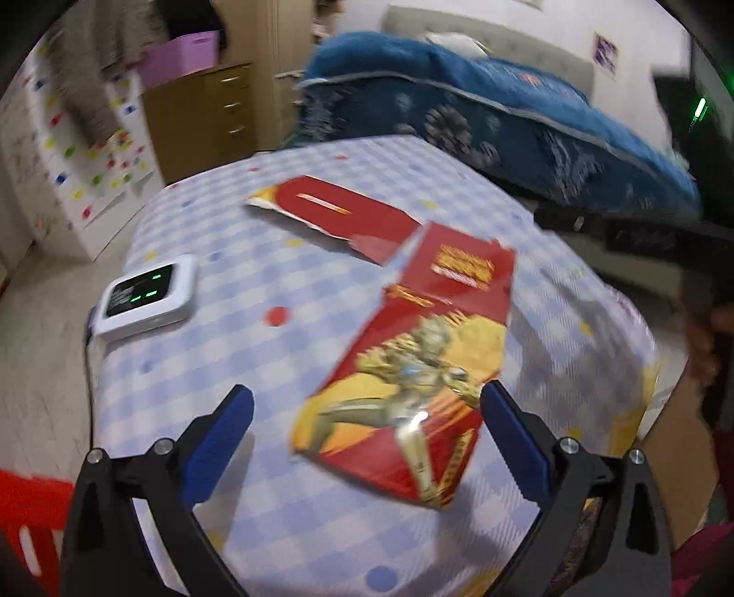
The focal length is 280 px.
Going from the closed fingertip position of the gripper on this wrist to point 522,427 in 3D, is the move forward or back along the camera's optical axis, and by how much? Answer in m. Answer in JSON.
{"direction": "back", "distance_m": 0.053}

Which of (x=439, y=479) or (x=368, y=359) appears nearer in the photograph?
(x=439, y=479)

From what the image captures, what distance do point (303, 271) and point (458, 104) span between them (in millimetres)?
489

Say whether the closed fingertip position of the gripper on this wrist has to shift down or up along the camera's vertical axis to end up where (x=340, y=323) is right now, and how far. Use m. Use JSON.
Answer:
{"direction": "up", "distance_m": 0.027}

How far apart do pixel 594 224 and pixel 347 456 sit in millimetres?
170

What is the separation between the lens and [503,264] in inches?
8.27

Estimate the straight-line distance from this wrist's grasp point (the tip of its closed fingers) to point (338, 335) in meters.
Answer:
0.044

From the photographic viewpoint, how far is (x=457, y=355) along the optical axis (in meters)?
0.153

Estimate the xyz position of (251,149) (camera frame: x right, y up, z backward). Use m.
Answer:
(-0.643, 0.898, -1.302)

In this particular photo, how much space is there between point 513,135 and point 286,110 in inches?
55.27

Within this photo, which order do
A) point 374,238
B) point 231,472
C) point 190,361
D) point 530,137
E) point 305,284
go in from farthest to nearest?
point 530,137 → point 374,238 → point 305,284 → point 190,361 → point 231,472

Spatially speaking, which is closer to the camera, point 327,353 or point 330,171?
point 327,353

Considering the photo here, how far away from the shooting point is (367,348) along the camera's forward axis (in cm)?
15.6

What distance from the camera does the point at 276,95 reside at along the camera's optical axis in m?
1.145

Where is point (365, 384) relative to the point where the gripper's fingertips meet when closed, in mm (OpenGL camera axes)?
(0, -3, -11)

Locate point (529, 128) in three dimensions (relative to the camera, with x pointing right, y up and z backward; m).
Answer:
(0.331, 0.370, -0.416)

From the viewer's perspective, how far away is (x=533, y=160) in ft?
1.547

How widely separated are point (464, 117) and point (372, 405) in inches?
22.22

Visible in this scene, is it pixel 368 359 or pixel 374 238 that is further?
pixel 374 238

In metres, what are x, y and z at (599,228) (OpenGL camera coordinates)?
(0.118, 0.042, -0.103)

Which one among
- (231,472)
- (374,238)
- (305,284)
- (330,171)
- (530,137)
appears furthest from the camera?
(530,137)

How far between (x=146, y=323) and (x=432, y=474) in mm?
197

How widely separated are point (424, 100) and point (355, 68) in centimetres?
14.8

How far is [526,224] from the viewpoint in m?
0.259

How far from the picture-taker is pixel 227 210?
252 mm

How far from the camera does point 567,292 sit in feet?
0.651

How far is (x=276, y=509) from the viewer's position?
0.104m
